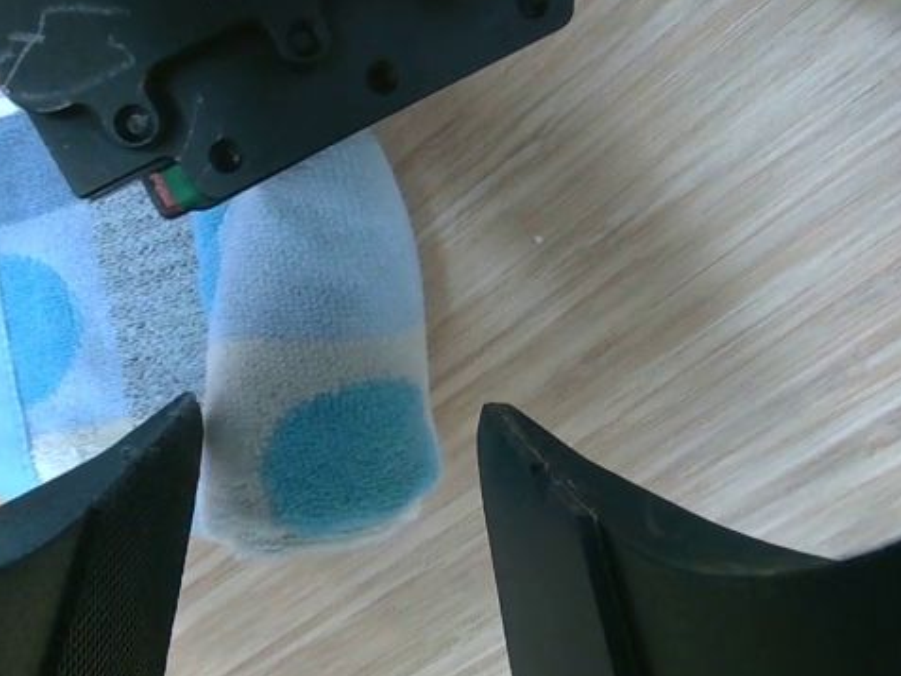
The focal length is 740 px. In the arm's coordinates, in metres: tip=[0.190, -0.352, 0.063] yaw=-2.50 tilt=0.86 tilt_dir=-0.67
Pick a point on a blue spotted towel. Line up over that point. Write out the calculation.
Blue spotted towel: at (272, 303)
Where the gripper would land: (352, 418)
Error right in the picture ≈ -0.016 m
Error up in the picture ≈ 0.023 m
Picture right, in the arm's axes = (cos(yaw), sin(yaw)) = (cos(-2.50), sin(-2.50)) = (-0.801, -0.598)
Picture up, in the arm's axes = (-sin(yaw), cos(yaw)) = (0.598, -0.801)
Move = error right · picture right + error up · picture up = -0.016 · (-0.801, -0.598) + 0.023 · (0.598, -0.801) = (0.027, -0.009) m
Target = tip + move = (0.190, -0.352) + (0.027, -0.009) = (0.217, -0.361) m
Distance to move = √(0.027² + (-0.009)²) = 0.028 m
Lined up already (within 0.02 m)? 0.028 ≥ 0.02, so no
